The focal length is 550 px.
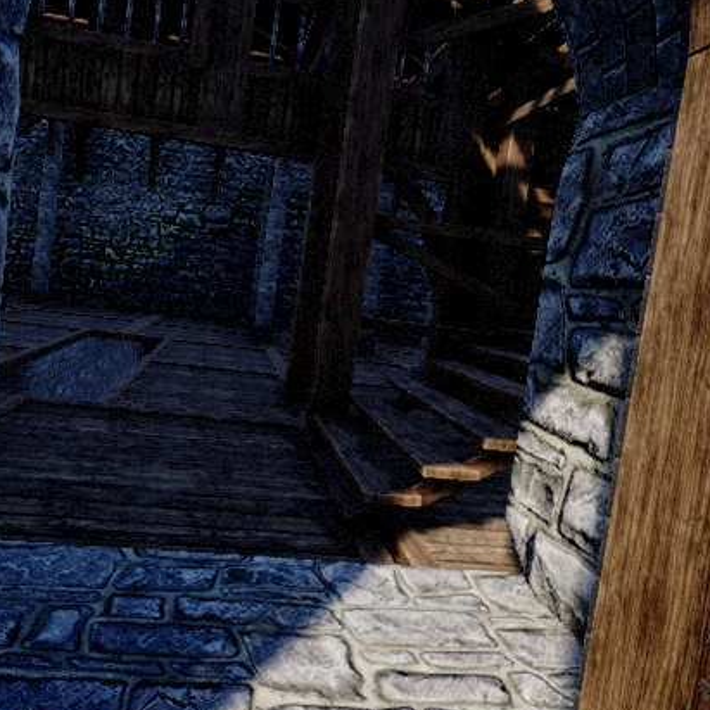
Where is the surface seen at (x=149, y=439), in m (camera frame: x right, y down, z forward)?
(-1.75, 0.70, 4.54)

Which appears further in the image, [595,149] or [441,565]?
[441,565]

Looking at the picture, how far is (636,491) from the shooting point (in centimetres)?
150

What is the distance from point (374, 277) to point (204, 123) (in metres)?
7.32

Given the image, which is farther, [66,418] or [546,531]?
[66,418]

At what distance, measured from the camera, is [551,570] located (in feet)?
9.41

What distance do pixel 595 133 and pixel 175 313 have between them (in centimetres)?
1668

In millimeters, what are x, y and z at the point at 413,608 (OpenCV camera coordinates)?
(248, 1155, 2664)

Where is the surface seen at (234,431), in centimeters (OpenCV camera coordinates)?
(-118, 71, 522)

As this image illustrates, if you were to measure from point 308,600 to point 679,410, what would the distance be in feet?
5.94

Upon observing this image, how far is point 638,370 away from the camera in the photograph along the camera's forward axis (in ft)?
5.02

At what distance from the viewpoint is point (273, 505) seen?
365 centimetres

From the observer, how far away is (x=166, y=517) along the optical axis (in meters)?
3.20

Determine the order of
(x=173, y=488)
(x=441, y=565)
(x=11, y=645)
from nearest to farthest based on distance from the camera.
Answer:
(x=11, y=645) < (x=441, y=565) < (x=173, y=488)

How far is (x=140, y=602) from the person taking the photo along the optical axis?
2.31 metres

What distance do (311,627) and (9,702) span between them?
1.12 meters

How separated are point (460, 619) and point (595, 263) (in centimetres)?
177

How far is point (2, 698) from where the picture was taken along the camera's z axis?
1.69 meters

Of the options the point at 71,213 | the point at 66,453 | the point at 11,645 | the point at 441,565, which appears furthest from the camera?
the point at 71,213

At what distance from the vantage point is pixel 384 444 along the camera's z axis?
560 centimetres

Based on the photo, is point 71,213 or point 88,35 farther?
point 71,213

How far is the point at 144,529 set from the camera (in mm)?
3008

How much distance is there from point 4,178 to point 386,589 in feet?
8.69
